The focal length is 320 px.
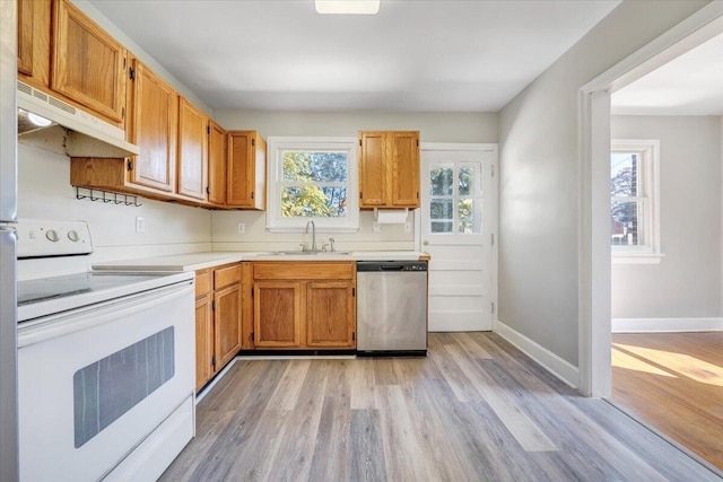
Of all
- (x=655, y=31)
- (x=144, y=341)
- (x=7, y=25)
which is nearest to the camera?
(x=7, y=25)

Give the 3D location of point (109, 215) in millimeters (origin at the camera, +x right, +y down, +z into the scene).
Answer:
(-1574, -162, 1987)

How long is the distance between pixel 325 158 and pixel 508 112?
1964 mm

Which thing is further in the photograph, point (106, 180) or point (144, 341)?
point (106, 180)

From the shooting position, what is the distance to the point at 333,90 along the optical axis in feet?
9.70

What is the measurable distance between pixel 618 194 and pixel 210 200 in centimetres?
431

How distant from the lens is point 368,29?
2.10 metres

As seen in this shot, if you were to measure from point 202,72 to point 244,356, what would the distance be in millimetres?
2430

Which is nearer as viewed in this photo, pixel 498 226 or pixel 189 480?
pixel 189 480

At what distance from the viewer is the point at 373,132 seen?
124 inches

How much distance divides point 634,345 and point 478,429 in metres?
2.35

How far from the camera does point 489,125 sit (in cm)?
356

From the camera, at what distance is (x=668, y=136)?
3506 millimetres

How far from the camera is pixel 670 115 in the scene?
11.5 ft

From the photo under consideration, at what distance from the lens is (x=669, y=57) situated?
1654mm

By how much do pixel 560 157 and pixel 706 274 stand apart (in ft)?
8.89

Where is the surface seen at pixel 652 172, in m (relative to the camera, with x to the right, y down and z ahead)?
(3.21, -0.76, 3.52)

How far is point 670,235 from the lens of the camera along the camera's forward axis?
350 centimetres

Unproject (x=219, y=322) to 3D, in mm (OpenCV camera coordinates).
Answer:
(-1035, 594, 2328)

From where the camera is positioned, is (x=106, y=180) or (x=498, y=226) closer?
(x=106, y=180)

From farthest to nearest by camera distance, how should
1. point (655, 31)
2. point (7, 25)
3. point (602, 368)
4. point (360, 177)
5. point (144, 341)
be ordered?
point (360, 177), point (602, 368), point (655, 31), point (144, 341), point (7, 25)

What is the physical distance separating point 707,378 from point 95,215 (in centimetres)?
425

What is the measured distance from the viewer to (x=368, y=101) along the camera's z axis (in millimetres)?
3180
